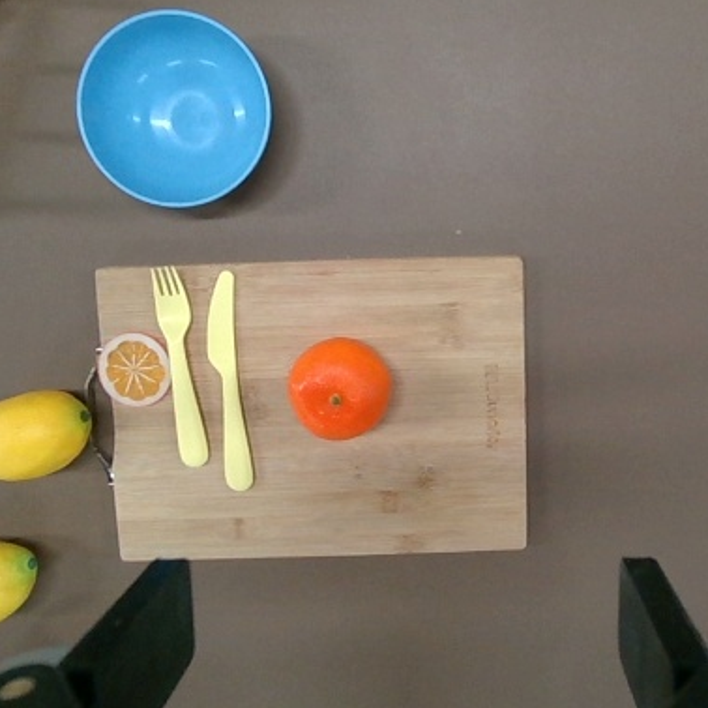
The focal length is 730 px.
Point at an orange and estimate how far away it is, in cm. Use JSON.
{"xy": [341, 384], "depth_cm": 51.6}
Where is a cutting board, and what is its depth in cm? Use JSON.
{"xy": [433, 480], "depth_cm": 57.9}
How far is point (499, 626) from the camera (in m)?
0.604
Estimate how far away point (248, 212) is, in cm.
56.4
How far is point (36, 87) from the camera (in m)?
0.551
